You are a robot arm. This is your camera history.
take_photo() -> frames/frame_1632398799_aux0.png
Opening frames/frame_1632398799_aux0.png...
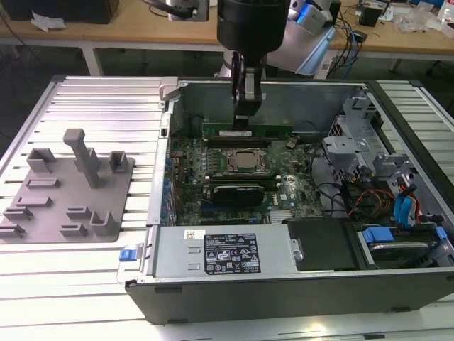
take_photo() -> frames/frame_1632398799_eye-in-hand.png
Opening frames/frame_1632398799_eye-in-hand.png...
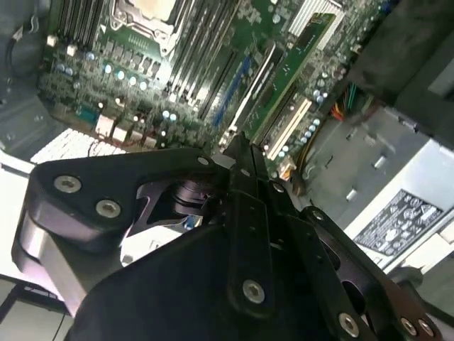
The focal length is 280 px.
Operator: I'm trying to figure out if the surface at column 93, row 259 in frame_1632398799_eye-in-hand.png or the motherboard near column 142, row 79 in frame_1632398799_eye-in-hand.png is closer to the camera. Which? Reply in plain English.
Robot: The surface at column 93, row 259 in frame_1632398799_eye-in-hand.png is closer.
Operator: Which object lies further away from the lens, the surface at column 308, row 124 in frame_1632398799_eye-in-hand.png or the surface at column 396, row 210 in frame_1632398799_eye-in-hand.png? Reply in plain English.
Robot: The surface at column 308, row 124 in frame_1632398799_eye-in-hand.png is deeper.
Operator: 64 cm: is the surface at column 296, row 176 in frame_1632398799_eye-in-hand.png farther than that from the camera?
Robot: No.
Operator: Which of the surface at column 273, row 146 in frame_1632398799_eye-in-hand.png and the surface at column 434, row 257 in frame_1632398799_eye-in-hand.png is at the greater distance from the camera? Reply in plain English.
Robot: The surface at column 434, row 257 in frame_1632398799_eye-in-hand.png is the more distant one.
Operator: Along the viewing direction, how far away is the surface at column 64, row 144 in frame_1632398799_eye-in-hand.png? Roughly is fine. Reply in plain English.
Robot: The depth is 29 cm.
